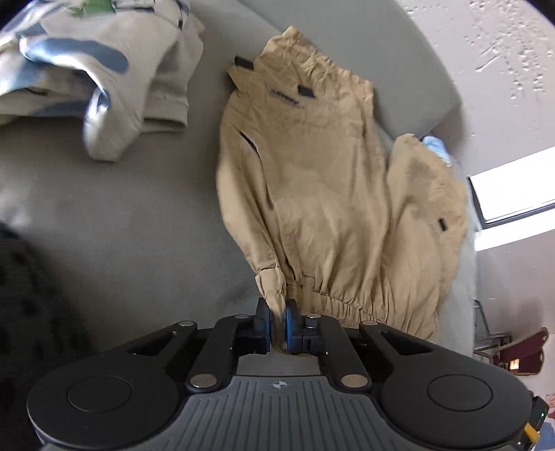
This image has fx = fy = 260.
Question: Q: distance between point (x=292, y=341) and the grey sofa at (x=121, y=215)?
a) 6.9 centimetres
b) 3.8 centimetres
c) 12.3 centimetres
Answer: c)

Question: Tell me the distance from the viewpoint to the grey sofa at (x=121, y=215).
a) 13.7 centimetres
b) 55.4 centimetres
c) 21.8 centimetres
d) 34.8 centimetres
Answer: a)

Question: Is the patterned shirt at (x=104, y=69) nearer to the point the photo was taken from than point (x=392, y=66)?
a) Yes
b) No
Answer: a)

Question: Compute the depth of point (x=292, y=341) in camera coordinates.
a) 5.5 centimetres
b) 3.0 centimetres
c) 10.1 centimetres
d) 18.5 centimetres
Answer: c)

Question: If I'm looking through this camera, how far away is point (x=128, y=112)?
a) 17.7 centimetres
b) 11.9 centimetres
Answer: b)

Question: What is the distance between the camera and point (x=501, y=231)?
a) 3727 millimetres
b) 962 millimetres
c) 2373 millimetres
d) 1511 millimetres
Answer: b)

